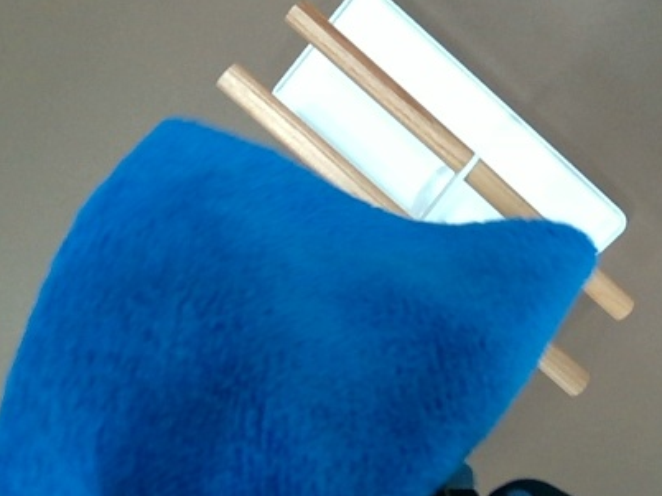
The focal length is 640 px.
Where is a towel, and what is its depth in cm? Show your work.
Pixel: (289, 348)
Edges: (36, 299), (495, 426)
Span in the image = √((495 − 36)² + (426 − 299)²) = 476 px
Real span ≈ 7.6 cm
Depth = focal length × real span ÷ span in the image = 640 × 7.6 ÷ 476 = 10.2 cm
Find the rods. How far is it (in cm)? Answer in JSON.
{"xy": [387, 93], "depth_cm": 32.6}
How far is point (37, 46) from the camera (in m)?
0.451
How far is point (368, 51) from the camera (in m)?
0.424
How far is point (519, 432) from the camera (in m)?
0.486
